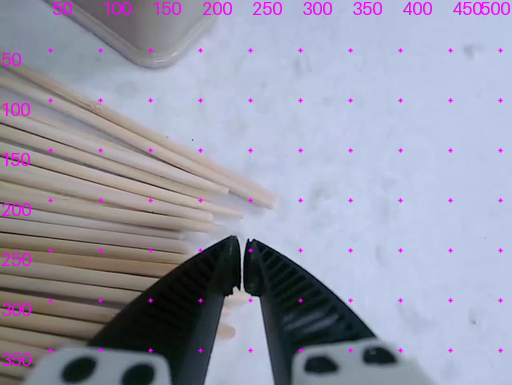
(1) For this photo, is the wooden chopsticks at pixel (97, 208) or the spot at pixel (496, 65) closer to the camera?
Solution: The nearer to the camera, of the wooden chopsticks at pixel (97, 208) and the spot at pixel (496, 65), is the wooden chopsticks at pixel (97, 208).
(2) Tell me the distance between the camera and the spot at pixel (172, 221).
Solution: The photo places the spot at pixel (172, 221) at a depth of 17.6cm.
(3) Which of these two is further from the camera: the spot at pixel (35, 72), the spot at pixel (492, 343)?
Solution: Measured from the camera, the farther of the spot at pixel (35, 72) and the spot at pixel (492, 343) is the spot at pixel (492, 343).
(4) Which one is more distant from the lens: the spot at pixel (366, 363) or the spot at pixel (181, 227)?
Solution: Between the spot at pixel (366, 363) and the spot at pixel (181, 227), the one lying at greater depth is the spot at pixel (181, 227).
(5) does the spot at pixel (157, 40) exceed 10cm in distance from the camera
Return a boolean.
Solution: True
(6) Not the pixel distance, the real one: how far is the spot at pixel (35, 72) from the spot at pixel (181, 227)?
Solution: Taking depth into account, the spot at pixel (35, 72) and the spot at pixel (181, 227) are 10.5cm apart.
